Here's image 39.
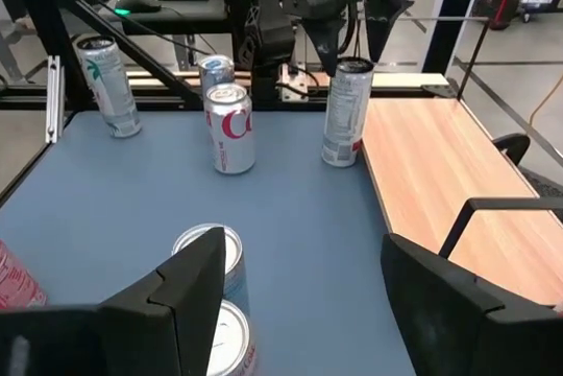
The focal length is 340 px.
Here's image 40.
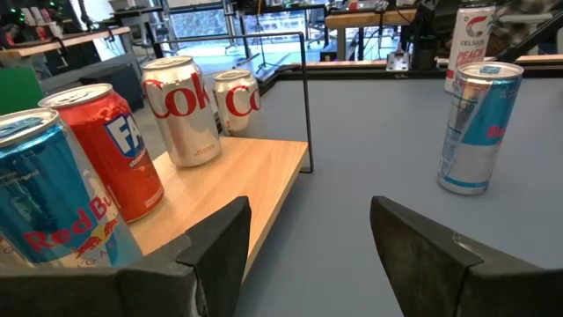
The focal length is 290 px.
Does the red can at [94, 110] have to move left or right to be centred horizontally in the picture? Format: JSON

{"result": "right"}

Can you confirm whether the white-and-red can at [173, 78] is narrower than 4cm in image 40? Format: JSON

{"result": false}

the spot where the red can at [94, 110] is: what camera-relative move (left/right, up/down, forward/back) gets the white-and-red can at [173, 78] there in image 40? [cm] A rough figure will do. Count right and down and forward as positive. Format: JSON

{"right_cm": -4, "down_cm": 5, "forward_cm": -7}

